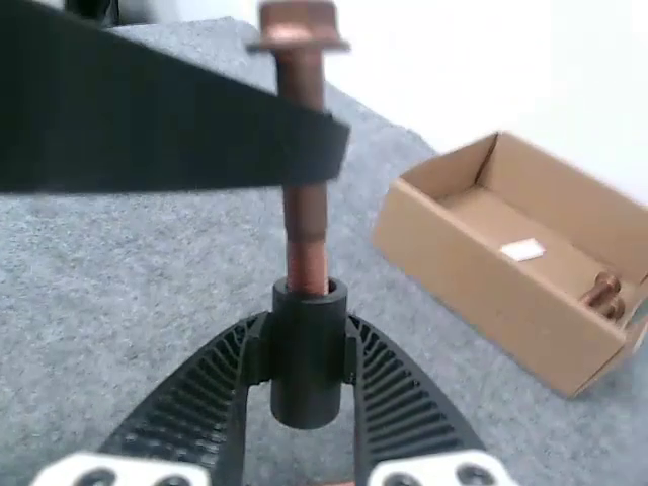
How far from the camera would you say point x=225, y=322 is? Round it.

0.30 m.

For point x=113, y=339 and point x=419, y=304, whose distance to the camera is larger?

Point x=419, y=304.

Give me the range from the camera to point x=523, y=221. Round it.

0.46 m.

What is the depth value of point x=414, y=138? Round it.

0.55 m.

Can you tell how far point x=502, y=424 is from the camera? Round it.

0.29 m.

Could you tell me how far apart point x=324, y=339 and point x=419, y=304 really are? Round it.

0.24 m.

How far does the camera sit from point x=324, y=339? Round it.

0.12 m.

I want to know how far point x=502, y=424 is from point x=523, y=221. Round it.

0.24 m.

